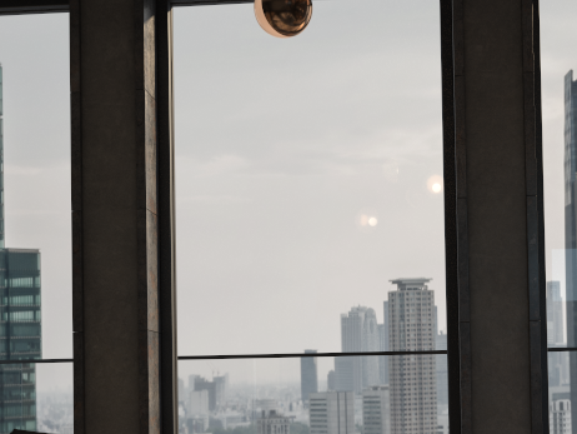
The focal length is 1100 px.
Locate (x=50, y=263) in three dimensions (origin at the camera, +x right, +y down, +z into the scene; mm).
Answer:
(-1250, 249, 5895)

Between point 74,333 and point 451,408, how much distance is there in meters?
1.92

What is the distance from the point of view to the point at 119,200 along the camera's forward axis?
18.4 ft

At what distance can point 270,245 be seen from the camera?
18.9 feet

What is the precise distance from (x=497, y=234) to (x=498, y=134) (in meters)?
0.49

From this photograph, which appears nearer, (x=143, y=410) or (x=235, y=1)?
(x=143, y=410)

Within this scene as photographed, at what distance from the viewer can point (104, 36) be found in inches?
227

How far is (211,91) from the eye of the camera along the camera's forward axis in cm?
593

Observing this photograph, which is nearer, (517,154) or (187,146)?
(517,154)

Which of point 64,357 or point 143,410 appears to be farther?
point 64,357

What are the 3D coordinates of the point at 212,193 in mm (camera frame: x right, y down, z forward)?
(-391, -117, 5838)

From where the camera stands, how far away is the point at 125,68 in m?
5.72

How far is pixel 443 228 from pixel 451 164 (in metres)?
0.32

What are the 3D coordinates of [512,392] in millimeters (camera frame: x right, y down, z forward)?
(1075, 832, 5192)

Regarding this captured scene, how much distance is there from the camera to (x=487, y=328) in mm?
5262

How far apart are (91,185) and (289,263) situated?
1.06 metres

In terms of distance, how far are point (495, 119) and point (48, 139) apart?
2344mm

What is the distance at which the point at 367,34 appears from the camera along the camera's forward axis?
5861 millimetres

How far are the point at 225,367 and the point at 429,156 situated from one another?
1.50 m

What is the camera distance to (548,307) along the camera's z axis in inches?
217

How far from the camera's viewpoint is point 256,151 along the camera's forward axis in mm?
5840
